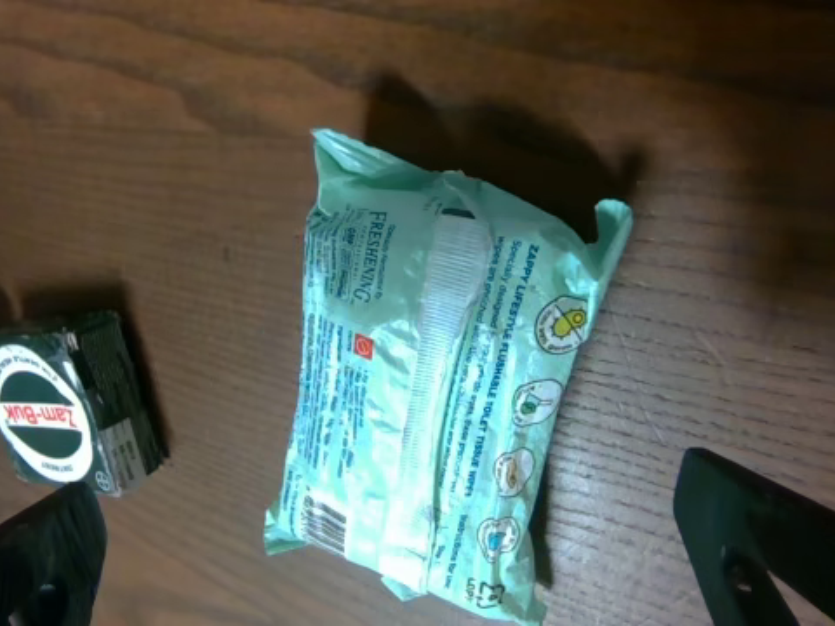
1. If my eyes are on the barcode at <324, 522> and I'm where the camera is, should I glance left or right to spot the teal packet at <454, 280>?
right
2. To help a person at the camera spot the teal packet at <454, 280>, should I tell them it's right or left of the barcode?
right
3. Working up from the photo's lower edge, would the teal packet at <454, 280> be met sooner than the barcode?
no
